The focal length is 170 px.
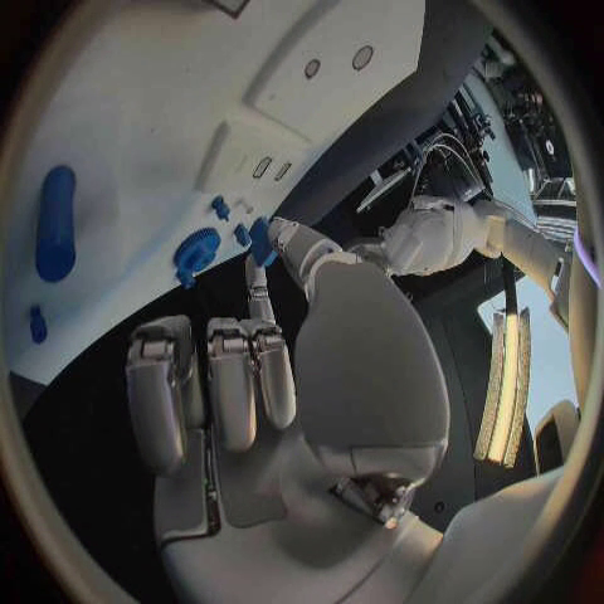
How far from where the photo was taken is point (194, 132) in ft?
0.240

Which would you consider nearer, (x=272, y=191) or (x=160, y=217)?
(x=160, y=217)

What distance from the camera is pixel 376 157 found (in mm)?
371

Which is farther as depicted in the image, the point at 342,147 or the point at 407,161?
the point at 407,161

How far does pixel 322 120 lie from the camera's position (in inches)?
5.20

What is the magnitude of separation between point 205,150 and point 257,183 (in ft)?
0.252

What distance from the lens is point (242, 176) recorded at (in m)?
0.137

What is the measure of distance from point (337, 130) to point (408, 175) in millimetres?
1386

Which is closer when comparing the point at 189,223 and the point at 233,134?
the point at 233,134

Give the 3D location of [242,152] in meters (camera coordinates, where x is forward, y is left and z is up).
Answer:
(0.112, 0.044, 0.095)

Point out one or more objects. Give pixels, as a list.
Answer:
- long glowing light strip [507,378]

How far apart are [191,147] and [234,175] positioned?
0.163 ft

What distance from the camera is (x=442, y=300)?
1.787 m

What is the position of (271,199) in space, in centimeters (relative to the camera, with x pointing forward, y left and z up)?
(23.3, 4.0, 12.1)

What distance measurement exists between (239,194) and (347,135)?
6.65 inches

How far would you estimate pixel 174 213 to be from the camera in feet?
0.374

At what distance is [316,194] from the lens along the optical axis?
35.5 cm

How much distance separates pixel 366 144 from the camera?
0.834ft
